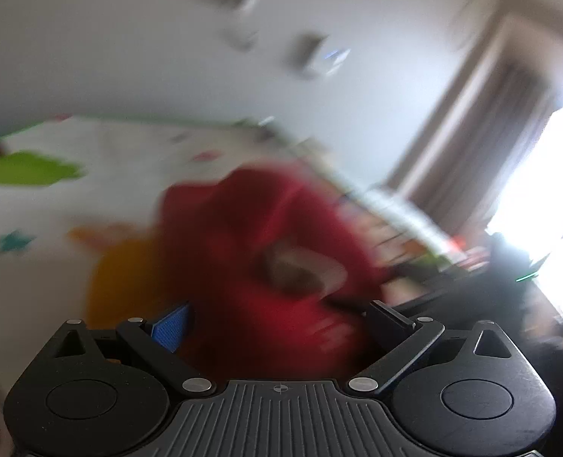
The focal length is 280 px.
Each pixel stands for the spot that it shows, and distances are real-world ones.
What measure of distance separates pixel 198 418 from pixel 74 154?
0.556m

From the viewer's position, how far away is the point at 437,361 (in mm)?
78

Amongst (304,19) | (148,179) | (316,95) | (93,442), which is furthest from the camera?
(316,95)

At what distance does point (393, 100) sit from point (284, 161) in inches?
37.89

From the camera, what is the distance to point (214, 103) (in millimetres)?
866

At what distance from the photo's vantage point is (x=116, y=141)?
0.524 meters

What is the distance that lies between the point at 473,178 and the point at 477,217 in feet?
1.089

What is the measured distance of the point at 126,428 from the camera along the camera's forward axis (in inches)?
1.63

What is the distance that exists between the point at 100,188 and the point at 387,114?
1396 millimetres

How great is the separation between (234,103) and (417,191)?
1.692 meters

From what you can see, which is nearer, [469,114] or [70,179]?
[70,179]

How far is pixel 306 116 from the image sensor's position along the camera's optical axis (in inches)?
43.32

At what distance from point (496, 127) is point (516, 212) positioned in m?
0.746

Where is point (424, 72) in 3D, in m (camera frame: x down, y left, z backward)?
(-0.888, -0.808, -1.265)

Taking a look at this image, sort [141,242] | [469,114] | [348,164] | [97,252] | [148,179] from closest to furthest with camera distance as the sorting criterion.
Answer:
[97,252]
[141,242]
[148,179]
[348,164]
[469,114]

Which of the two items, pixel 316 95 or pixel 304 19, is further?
pixel 316 95

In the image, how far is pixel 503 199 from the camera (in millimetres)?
1877

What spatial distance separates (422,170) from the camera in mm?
1816

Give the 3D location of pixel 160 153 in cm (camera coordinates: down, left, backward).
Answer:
(-16.1, 25.7, -55.0)

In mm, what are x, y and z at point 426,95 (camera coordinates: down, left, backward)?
(-809, -871, -1402)

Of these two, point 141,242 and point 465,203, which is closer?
point 141,242

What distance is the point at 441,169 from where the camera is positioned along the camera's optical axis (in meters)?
2.099

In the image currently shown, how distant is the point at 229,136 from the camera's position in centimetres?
70.8
